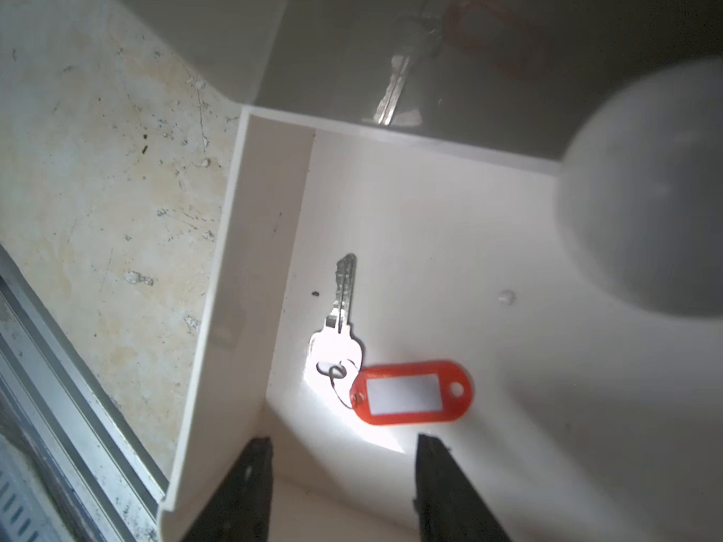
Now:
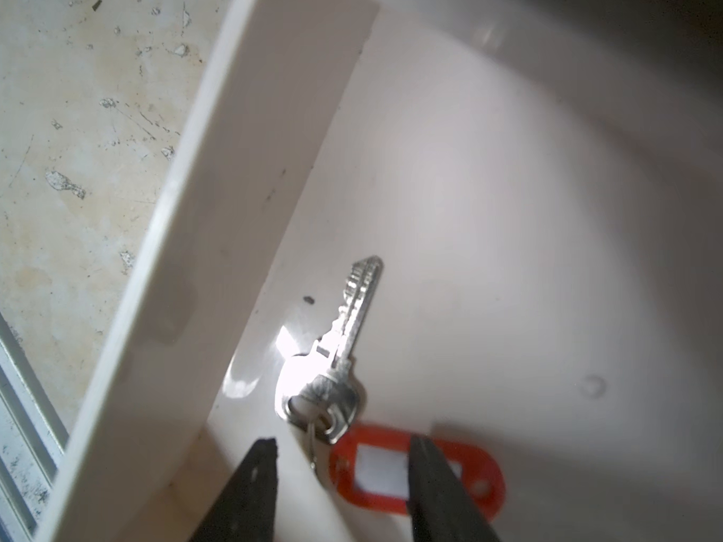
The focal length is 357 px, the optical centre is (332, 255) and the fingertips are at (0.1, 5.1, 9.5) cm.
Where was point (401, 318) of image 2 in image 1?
[375, 288]
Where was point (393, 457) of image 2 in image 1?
[394, 383]
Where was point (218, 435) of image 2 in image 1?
[274, 404]
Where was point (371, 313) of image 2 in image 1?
[355, 290]
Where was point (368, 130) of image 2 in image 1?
[329, 179]
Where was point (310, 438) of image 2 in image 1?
[334, 387]
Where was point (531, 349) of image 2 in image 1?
[460, 285]
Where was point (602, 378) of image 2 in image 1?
[511, 291]
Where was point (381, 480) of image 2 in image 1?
[389, 403]
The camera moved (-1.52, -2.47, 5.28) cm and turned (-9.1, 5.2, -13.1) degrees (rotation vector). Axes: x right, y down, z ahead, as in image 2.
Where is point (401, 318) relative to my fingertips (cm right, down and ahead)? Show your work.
In image 1: (375, 288)
Lens distortion: small
Corrected for the turn = (375, 288) rotated by (9.1, -5.2, 13.1) degrees = (340, 237)
Disparity in y = 237 - 318 = -81 px
Pixels from centre = 237 - 255 = -18 px
Depth = (focal length × move down - pixels from centre × move ahead) / disparity = (357 × (-2.47) - (-18) × 5.28) / (-81) = (-881.79 - (-95.04)) / (-81) = -786.75 / (-81) = 9.7 cm
Right of the camera = (x - centre x) × depth / focal length = (401 - 332) × 9.7 / 357 = 1.9 cm
Down from the camera = (y - centre y) × depth / focal length = (318 - 255) × 9.7 / 357 = 1.7 cm
From the fingertips = (right, down, depth) - fingertips = (1.9, 1.7, 9.7) - (0.1, 5.1, 9.5) = (1.8, -3.4, 0.2) cm
Between the fingers? no
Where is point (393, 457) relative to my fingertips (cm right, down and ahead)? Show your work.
In image 1: (394, 383)
Lens distortion: small
Corrected for the turn = (394, 383) rotated by (9.1, -5.2, 13.1) degrees = (337, 328)
Disparity in y = 328 - 457 = -129 px
Pixels from centre = 328 - 255 = 73 px
Depth = (focal length × move down - pixels from centre × move ahead) / disparity = (357 × (-2.47) - 73 × 5.28) / (-129) = (-881.79 - 385.44) / (-129) = -1267.23 / (-129) = 9.8 cm
Right of the camera ≈ 1.7 cm
Down from the camera ≈ 5.2 cm
From the fingertips = (right, down, depth) - fingertips = (1.7, 5.2, 9.8) - (0.1, 5.1, 9.5) = (1.6, 0.1, 0.3) cm
Between the fingers? yes
